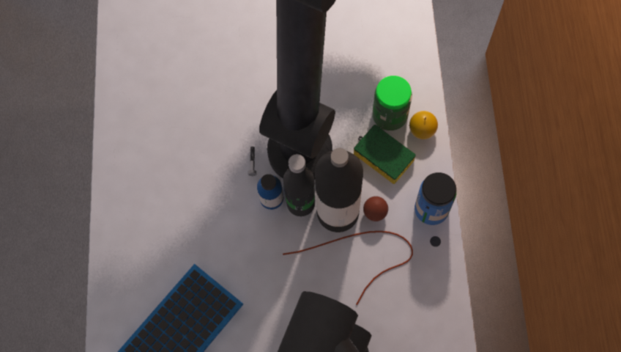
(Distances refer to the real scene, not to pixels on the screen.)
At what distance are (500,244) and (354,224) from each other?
3.371ft

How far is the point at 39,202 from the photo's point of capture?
2682 millimetres

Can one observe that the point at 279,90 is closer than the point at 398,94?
Yes

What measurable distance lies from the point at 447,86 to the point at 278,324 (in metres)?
1.393

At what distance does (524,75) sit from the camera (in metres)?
2.344

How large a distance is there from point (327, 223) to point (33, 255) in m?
1.322

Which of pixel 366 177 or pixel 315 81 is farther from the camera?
pixel 366 177

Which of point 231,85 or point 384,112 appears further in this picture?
point 231,85

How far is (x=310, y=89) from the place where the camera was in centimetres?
145.6

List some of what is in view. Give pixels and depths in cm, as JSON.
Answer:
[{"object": "bolt", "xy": [252, 166], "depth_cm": 175.2}, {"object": "jar", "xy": [392, 103], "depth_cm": 168.1}]

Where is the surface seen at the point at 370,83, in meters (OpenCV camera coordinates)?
(0.131, -0.204, 1.830)

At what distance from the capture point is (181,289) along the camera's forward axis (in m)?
1.660

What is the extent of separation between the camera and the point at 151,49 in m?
1.871

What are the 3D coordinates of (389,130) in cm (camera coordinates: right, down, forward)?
(16.8, -9.8, 178.1)

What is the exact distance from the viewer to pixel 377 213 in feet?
5.499

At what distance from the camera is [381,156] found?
1.733 metres

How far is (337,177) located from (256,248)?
1.050 feet

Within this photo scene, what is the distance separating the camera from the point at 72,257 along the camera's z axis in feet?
8.582
